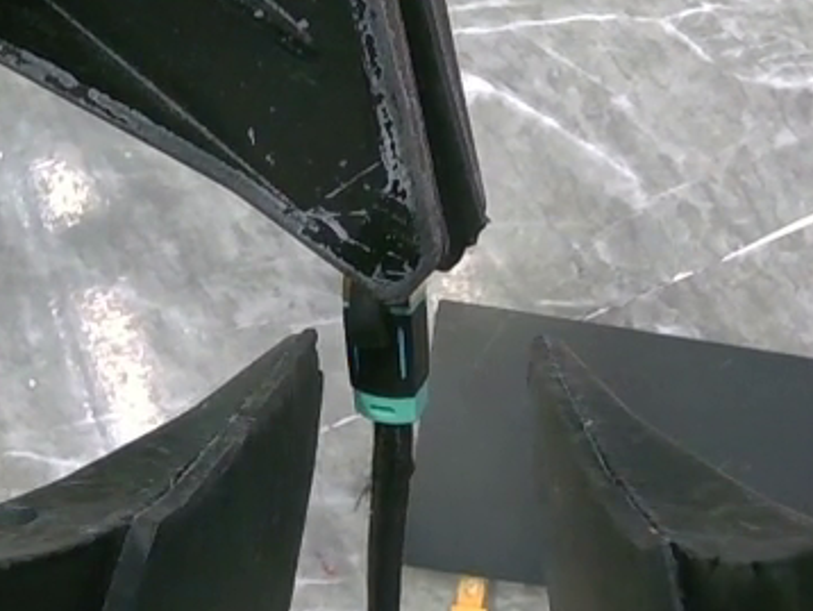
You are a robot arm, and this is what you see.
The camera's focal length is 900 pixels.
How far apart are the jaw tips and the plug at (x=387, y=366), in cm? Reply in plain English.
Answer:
The gap from the gripper tips to the plug at (x=387, y=366) is around 0.9 cm.
